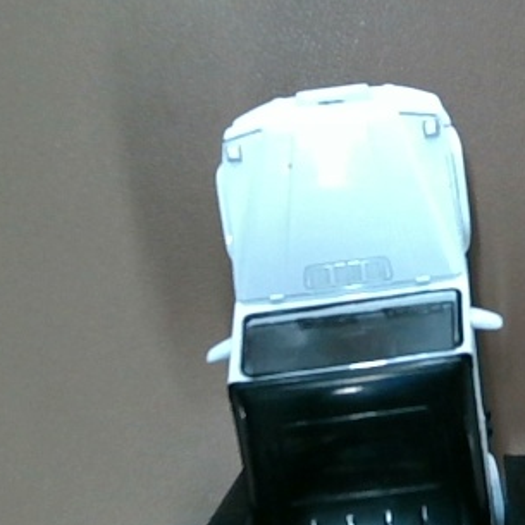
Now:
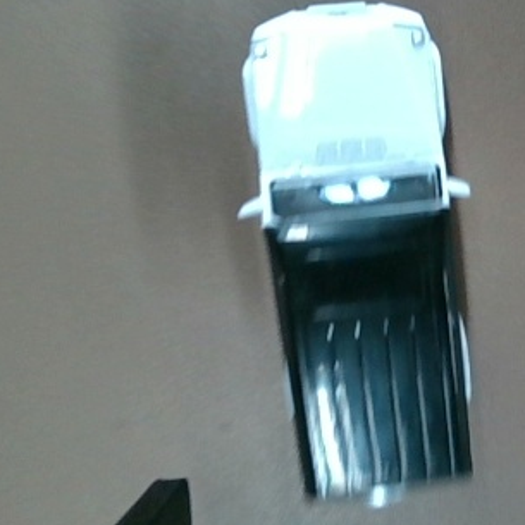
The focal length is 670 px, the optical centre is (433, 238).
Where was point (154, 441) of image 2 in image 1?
out of view
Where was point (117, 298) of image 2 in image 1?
out of view
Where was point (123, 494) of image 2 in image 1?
out of view
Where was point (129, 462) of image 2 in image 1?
out of view
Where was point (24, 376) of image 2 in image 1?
out of view
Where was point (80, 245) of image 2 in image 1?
out of view
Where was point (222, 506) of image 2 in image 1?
out of view
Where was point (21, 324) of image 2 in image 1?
out of view
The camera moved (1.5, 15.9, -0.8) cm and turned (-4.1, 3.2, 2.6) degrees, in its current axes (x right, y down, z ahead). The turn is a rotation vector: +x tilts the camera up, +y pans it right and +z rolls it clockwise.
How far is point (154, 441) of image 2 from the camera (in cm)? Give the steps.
In image 1: out of view, so can't triangulate
Estimated depth ≈ 20.7 cm
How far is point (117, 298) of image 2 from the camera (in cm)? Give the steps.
In image 1: out of view, so can't triangulate
Estimated depth ≈ 19.8 cm
